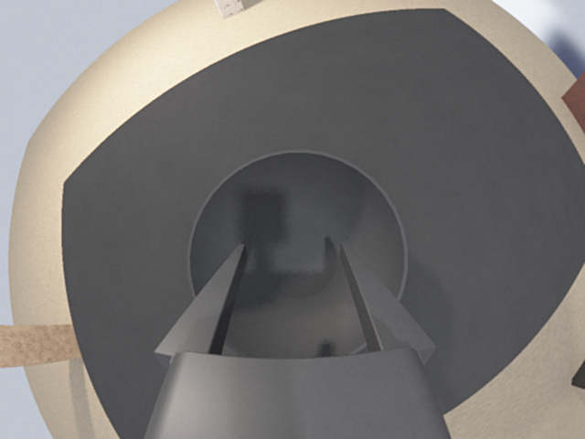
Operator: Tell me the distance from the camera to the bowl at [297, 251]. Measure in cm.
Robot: Its depth is about 22.0 centimetres.
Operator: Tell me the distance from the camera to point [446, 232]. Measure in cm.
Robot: Its depth is about 20.4 centimetres.
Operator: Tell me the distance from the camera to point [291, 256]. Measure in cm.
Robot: Its depth is about 22.0 centimetres.
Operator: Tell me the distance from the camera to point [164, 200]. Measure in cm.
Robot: Its depth is about 26.5 centimetres.
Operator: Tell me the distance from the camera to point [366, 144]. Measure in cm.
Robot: Its depth is about 24.1 centimetres.
